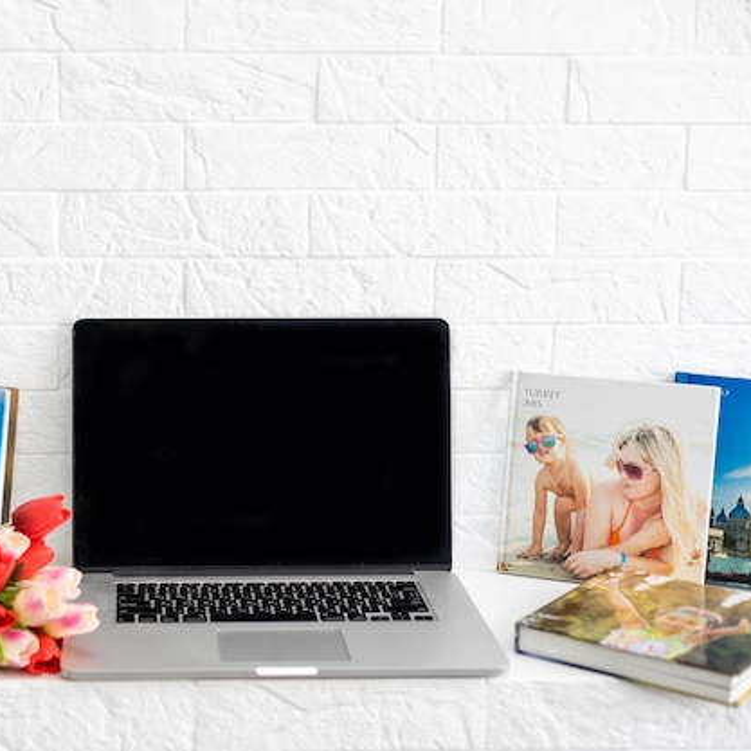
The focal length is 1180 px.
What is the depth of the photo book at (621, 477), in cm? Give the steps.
Edge pixels: (503, 477), (713, 477)
Real span ≈ 25.0 cm
Apparent span = 713 - 503 = 210 px
Distance from the camera = focal length × real span / apparent span = 1180 × 25.0 / 210 = 140.5 cm
